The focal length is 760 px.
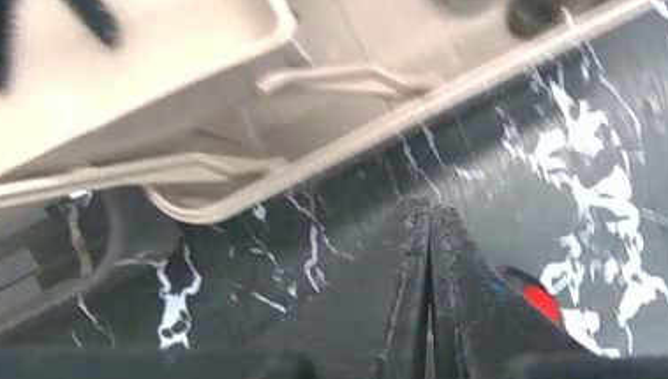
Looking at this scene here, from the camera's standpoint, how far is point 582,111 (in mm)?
360

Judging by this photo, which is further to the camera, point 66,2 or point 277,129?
point 277,129

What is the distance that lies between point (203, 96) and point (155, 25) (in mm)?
47

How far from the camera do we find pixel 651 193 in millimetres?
351

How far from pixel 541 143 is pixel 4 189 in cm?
23.6

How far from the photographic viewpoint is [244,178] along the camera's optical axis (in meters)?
0.291

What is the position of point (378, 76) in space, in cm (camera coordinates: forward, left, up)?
(26.6, -1.6, 4.0)

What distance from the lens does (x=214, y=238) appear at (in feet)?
1.285

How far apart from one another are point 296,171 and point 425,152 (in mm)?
118

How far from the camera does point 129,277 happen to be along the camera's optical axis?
0.399m

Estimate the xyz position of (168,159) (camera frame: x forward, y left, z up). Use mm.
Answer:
(265, 54, 11)

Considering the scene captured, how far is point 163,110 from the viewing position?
234 mm

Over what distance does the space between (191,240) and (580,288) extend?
313 mm

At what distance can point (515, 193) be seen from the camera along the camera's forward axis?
36.4 centimetres

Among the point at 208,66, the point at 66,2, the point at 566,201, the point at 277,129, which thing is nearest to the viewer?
the point at 208,66

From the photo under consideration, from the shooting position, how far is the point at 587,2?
33.5cm

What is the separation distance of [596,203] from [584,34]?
0.120 m

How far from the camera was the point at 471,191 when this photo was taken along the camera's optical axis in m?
0.368

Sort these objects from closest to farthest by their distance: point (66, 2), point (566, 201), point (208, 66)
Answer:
point (208, 66) → point (66, 2) → point (566, 201)

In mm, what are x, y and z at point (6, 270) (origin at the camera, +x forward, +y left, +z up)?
(412, 163, -40)

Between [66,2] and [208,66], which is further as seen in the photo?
[66,2]

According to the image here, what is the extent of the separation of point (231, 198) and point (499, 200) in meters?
0.146
